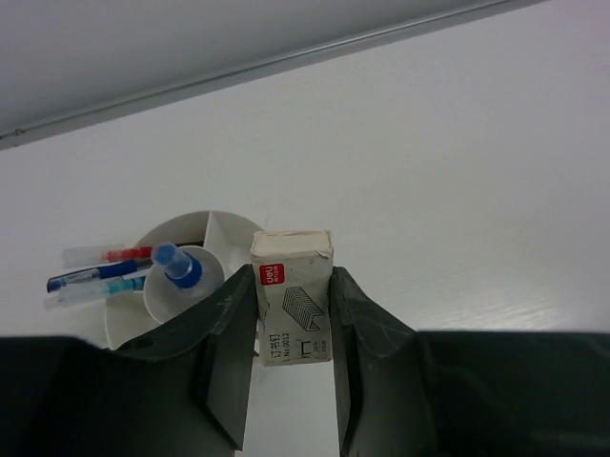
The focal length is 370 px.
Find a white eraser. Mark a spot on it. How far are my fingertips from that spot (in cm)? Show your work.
Where the fingertips would meet: pixel (292, 274), depth ≈ 14.9 cm
White eraser: pixel (291, 261), depth ≈ 12.7 cm
Ahead = object depth − fingertip depth = 12.7 − 14.9 = -2.2 cm
Right of the fingertips ≈ 0.0 cm
Down from the fingertips ≈ -0.7 cm
Distance = √(ahead² + right² + down²) = √((-2.2)² + 0.0² + (-0.7)²) = 2.3 cm
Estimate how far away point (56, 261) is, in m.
0.417
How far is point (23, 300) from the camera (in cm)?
40.1
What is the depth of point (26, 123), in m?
0.543
